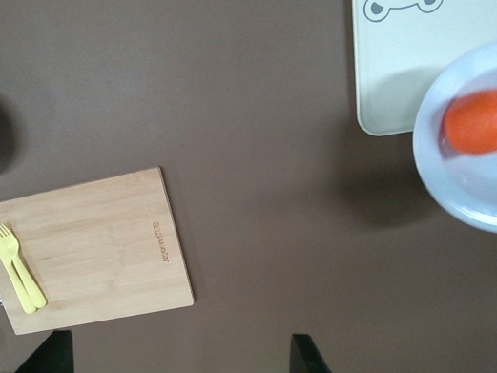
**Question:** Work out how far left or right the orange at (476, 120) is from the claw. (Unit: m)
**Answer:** 0.323 m right

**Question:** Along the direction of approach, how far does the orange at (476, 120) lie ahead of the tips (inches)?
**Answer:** Approx. 10.8 in

